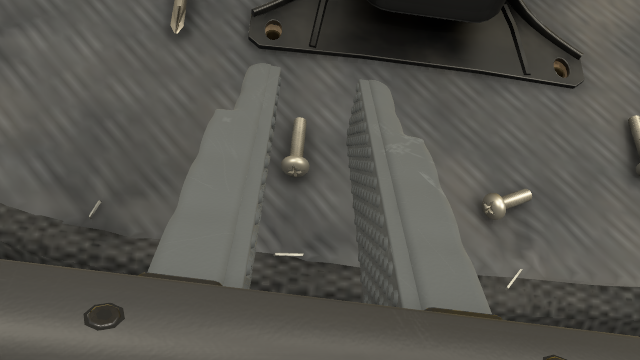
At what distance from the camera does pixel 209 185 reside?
4.81 inches

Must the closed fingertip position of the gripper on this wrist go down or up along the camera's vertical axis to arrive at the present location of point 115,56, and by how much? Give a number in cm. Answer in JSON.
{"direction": "up", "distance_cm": 3.1}

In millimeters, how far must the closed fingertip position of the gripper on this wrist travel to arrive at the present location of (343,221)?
65

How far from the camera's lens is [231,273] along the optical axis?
99mm

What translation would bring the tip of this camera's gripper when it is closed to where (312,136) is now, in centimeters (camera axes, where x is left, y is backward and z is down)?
(0.2, -6.2, 0.7)

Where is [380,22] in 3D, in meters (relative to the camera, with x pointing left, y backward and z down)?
(-0.032, -0.303, -0.082)

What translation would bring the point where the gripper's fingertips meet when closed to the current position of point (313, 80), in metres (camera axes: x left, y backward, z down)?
(0.001, -0.077, -0.022)

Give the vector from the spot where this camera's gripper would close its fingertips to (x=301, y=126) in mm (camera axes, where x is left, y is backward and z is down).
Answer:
(7, -56, 3)

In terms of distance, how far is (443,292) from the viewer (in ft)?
0.337

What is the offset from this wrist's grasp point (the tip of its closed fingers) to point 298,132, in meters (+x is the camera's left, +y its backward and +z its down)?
(0.008, -0.054, 0.006)

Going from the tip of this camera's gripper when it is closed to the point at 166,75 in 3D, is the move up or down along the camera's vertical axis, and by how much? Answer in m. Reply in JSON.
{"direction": "up", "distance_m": 0.022}

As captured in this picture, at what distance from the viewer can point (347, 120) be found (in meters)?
0.275

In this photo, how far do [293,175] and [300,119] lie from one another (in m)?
0.028

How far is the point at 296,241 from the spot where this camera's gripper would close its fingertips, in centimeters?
6.5

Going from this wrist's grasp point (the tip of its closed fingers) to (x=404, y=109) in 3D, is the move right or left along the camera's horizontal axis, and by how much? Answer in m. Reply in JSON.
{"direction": "right", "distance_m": 0.043}

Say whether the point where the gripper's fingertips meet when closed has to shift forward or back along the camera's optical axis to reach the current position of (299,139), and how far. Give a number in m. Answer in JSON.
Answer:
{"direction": "forward", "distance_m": 0.052}

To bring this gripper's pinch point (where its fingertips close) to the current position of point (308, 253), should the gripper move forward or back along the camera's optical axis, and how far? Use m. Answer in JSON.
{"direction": "forward", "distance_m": 0.034}

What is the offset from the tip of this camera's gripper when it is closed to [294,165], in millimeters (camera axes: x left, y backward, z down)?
(9, -41, 21)
